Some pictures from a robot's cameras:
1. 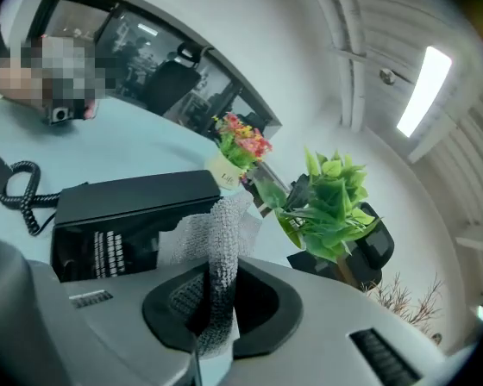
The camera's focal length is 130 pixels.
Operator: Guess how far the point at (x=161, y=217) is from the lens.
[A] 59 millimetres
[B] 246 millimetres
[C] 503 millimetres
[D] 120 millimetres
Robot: [D] 120 millimetres
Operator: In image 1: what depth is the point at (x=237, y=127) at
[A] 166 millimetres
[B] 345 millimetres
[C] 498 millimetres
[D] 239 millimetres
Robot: [B] 345 millimetres
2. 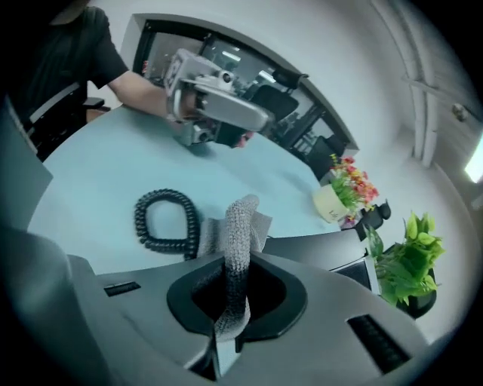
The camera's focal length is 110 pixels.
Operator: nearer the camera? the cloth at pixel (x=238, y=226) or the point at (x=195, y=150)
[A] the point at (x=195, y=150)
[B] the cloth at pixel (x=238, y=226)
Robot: [B] the cloth at pixel (x=238, y=226)
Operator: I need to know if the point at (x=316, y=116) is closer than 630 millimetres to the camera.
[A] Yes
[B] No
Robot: [B] No
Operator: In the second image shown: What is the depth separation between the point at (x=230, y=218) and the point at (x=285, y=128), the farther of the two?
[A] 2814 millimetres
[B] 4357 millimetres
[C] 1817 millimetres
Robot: [C] 1817 millimetres
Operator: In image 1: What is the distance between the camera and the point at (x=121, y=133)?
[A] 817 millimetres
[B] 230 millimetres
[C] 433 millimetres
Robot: [B] 230 millimetres
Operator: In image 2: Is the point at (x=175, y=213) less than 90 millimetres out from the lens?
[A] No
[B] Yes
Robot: [A] No
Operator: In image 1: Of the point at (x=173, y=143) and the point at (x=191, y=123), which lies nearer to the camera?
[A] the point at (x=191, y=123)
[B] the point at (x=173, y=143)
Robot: [B] the point at (x=173, y=143)
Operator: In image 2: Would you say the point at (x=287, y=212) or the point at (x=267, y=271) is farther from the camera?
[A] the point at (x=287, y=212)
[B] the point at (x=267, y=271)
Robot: [A] the point at (x=287, y=212)
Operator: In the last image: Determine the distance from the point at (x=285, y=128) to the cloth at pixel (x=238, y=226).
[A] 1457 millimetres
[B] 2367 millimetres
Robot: [B] 2367 millimetres
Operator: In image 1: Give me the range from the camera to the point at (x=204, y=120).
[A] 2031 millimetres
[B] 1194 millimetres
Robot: [A] 2031 millimetres
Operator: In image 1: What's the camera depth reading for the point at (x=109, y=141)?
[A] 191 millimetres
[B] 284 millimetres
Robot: [A] 191 millimetres
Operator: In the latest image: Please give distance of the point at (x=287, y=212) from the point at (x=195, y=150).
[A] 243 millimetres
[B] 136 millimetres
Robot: [A] 243 millimetres
